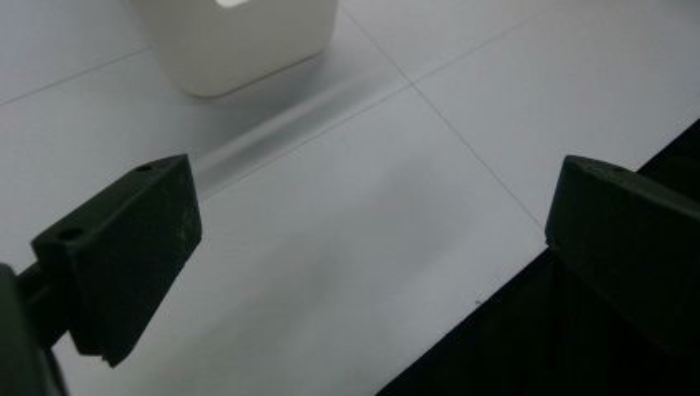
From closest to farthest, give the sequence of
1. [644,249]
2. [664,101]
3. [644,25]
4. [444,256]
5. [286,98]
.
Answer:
[644,249] → [444,256] → [286,98] → [664,101] → [644,25]

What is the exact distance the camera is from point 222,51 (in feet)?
0.503

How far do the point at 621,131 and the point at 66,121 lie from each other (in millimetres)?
289

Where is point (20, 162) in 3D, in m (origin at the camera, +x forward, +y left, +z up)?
(0.158, 0.146, 0.016)

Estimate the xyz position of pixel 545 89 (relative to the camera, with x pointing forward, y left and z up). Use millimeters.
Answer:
(206, -113, 63)

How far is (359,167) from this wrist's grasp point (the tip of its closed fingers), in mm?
67

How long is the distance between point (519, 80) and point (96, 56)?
0.231 metres

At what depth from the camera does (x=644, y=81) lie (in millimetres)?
217

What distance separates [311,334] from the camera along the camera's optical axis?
5.60 inches

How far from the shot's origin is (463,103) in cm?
19.6

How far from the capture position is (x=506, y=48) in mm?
216

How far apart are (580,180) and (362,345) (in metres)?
0.100

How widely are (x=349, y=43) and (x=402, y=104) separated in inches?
1.96

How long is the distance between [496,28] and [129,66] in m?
0.211

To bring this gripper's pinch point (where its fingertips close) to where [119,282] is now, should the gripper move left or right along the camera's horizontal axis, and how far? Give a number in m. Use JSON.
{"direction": "left", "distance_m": 0.046}

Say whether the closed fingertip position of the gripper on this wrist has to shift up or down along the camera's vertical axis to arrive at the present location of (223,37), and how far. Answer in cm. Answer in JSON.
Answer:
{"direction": "up", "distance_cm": 6.2}

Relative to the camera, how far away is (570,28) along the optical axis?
228mm

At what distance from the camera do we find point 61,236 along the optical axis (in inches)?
2.26

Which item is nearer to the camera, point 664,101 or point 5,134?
point 5,134

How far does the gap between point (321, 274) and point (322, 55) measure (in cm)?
12.2

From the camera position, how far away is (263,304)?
14.5 cm

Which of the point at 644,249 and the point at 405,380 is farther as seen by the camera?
the point at 405,380

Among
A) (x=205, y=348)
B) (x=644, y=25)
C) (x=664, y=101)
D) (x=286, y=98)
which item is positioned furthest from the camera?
(x=644, y=25)

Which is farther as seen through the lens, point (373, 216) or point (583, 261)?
point (373, 216)

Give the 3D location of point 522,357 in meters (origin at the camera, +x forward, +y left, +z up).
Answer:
(0.147, -0.071, -0.066)

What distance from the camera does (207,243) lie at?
0.152m

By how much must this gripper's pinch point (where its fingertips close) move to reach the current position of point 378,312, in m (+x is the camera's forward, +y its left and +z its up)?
(0.041, -0.007, -0.052)
